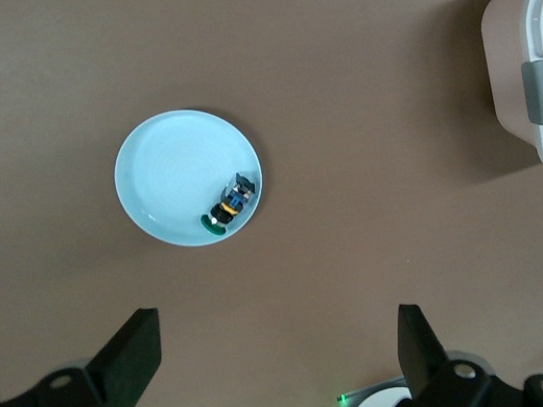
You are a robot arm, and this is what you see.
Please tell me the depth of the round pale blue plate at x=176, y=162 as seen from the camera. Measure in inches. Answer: 21 in
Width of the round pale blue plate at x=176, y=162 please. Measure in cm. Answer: 19 cm
